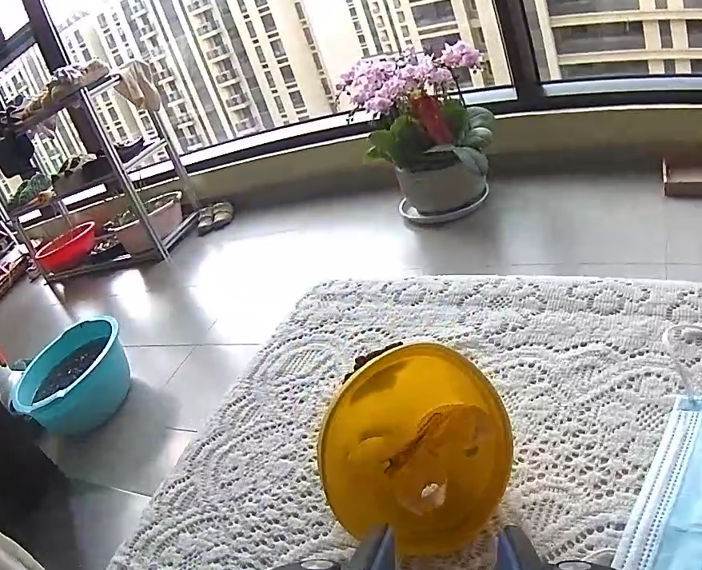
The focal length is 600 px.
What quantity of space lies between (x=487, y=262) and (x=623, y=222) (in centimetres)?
37.9

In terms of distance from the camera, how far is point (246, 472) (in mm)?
368

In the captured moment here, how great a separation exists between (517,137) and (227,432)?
5.314ft

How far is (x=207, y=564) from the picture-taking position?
1.034 feet

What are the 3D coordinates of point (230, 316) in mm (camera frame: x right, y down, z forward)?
(-353, 85, 1730)

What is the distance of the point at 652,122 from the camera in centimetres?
156.6

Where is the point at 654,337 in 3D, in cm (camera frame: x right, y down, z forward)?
(18.4, 2.7, 33.1)

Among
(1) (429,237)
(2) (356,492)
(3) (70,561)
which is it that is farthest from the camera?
(1) (429,237)

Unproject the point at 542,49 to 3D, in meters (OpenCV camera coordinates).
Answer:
(0.559, -0.759, 1.701)

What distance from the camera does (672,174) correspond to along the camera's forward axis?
4.895 feet

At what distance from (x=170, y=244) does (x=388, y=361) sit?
2.200m

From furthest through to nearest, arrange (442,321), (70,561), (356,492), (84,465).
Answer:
(84,465) > (70,561) > (442,321) > (356,492)

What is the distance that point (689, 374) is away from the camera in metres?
0.298

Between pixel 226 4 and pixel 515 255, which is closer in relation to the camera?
pixel 515 255

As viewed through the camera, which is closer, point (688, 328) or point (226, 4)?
point (688, 328)

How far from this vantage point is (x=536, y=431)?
30.8 centimetres

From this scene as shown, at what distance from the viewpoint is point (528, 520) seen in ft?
0.865

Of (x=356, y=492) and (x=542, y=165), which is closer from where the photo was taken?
(x=356, y=492)

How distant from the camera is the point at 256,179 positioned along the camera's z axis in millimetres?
2336

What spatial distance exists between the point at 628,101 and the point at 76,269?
7.958ft

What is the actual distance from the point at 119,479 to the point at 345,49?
5.105ft

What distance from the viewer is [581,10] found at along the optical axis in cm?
157.7

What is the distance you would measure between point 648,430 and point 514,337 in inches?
4.60
